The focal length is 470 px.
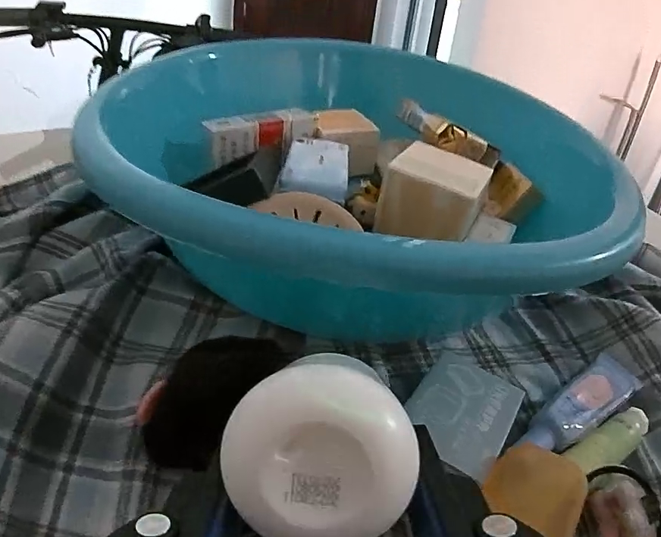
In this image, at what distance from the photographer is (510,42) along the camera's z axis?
51.71 inches

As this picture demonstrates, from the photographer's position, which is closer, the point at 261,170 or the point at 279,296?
the point at 279,296

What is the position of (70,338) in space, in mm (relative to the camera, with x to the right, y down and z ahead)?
(-122, 30, 192)

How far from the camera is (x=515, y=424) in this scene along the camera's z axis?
198mm

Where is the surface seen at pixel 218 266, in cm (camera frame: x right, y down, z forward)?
(-5.0, -0.1, 20.5)

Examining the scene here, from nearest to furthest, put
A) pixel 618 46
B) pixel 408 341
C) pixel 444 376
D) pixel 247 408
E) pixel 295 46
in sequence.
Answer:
pixel 247 408, pixel 444 376, pixel 408 341, pixel 295 46, pixel 618 46

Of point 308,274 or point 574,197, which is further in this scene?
point 574,197

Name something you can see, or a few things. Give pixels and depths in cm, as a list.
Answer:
- pale blue box [467,412]: 18.8 cm
- blue tube [584,401]: 20.7 cm
- green tube [611,438]: 18.3 cm
- teal basin [554,253]: 15.5 cm
- white bottle [321,457]: 7.6 cm

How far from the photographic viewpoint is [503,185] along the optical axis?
0.324 metres

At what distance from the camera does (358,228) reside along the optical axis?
267 millimetres

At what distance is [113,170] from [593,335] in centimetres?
27.6

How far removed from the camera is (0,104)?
2.879 ft

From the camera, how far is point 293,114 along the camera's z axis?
0.342 metres

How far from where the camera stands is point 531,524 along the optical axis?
13.9cm

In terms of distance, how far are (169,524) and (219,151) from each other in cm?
27.7

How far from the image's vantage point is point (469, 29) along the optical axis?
139.6 cm

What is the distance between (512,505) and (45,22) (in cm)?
77.9

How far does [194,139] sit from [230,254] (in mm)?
214
